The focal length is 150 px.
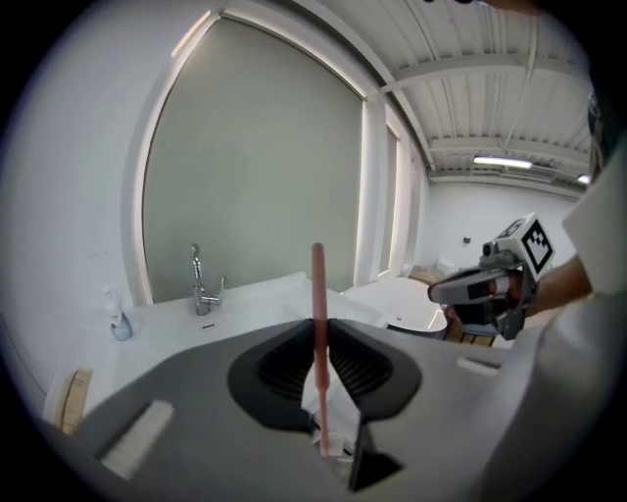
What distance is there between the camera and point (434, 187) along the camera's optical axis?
306.5cm

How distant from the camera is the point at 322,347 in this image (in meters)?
0.098

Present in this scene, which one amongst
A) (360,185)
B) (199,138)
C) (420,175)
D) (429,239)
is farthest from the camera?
(429,239)

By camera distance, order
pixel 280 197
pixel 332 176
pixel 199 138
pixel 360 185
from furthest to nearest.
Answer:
pixel 360 185, pixel 332 176, pixel 280 197, pixel 199 138

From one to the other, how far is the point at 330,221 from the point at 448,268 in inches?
142.36

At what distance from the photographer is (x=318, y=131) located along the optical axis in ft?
2.910

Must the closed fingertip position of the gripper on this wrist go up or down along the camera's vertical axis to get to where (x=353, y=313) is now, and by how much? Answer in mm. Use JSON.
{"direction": "down", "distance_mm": 188}

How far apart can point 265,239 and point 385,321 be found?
2.213 feet

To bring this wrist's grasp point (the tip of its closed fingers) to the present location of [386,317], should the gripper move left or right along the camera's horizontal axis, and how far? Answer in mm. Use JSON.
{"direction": "right", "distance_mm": 238}

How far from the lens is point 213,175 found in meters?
0.541

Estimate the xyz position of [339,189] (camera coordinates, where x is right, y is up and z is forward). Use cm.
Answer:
(19.0, 48.7, 113.6)

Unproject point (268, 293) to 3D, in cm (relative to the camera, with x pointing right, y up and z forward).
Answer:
(-21.3, -19.8, 64.0)

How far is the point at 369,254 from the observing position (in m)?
1.402

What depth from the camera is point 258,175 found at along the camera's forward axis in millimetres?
683

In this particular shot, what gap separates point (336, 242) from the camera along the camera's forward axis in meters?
1.217

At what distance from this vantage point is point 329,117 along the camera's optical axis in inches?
36.51

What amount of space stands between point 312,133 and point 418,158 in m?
2.696

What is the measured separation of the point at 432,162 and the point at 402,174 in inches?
66.32

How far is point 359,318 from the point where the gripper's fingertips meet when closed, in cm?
45.8

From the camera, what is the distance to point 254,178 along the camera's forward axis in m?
0.673

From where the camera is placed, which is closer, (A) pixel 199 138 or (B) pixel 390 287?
(A) pixel 199 138

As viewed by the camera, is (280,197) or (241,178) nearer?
(241,178)

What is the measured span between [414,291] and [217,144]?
1.902 metres

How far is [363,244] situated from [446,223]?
3264 millimetres

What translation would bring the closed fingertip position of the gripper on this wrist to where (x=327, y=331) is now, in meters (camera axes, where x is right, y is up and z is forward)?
(0.001, -0.008, -0.008)

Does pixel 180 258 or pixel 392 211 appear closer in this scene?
pixel 180 258

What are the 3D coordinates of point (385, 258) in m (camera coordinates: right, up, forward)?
(1.023, -0.122, 2.057)
